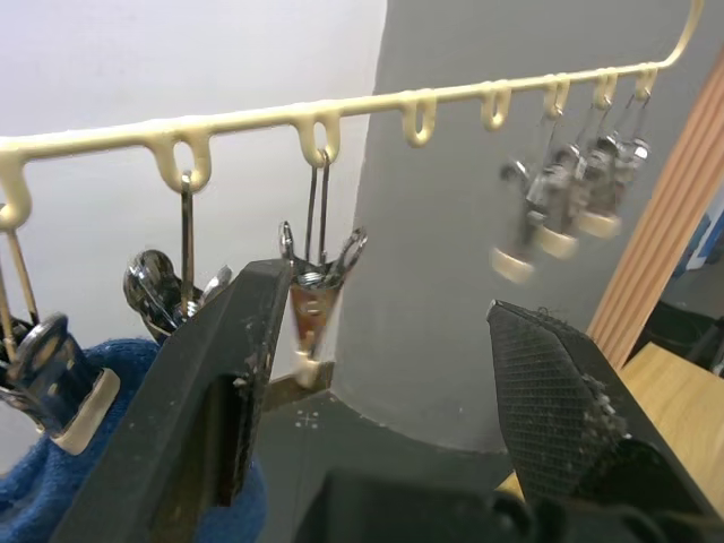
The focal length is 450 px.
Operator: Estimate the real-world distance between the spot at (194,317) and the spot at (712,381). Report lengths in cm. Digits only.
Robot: 54.6
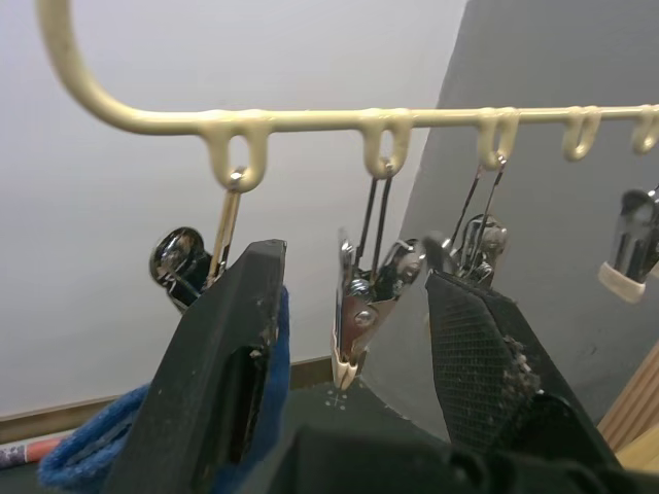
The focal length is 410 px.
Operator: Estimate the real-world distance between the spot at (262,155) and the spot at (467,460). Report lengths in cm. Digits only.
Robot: 8.8
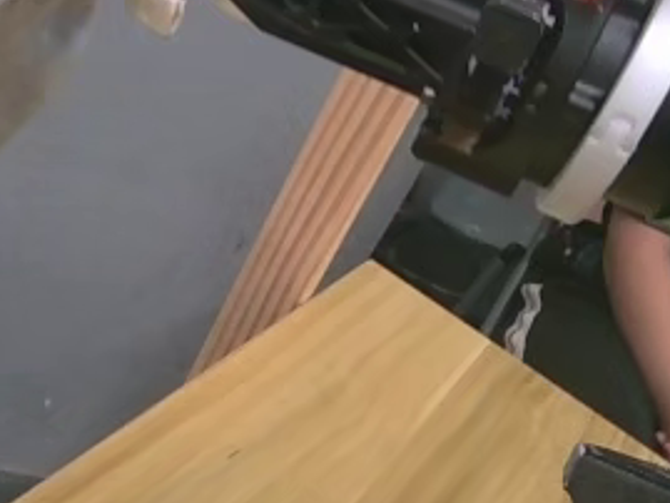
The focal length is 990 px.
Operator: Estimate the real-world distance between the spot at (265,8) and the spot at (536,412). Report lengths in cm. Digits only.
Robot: 44.3
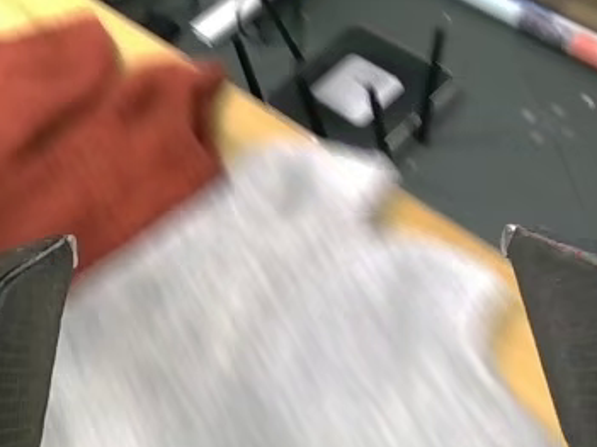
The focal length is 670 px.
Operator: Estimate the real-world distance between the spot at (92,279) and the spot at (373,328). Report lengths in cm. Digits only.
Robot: 10.6
